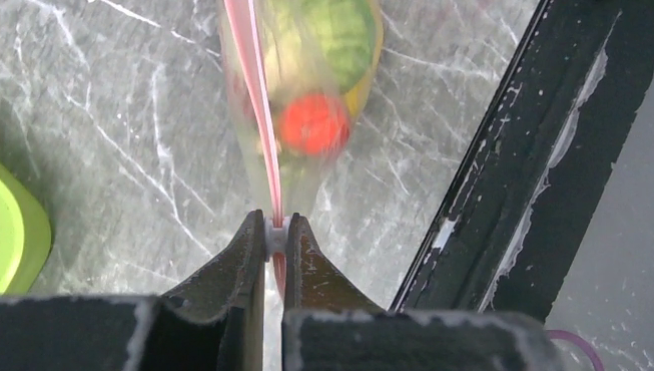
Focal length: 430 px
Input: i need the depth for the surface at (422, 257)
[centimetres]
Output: 40.9
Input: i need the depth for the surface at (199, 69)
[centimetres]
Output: 42.6
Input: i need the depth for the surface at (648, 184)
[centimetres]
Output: 41.0
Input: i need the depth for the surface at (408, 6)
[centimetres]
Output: 43.1
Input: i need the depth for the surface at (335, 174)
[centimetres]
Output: 41.6
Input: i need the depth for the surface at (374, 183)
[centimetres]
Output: 41.5
